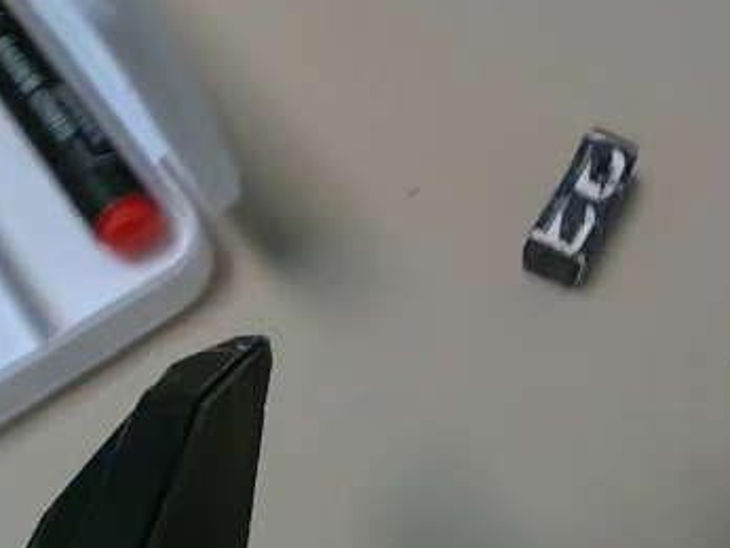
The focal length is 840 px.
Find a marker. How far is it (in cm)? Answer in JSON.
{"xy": [100, 182], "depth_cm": 20.7}
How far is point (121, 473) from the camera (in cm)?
8.9
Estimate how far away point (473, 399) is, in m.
0.205
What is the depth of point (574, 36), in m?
0.256
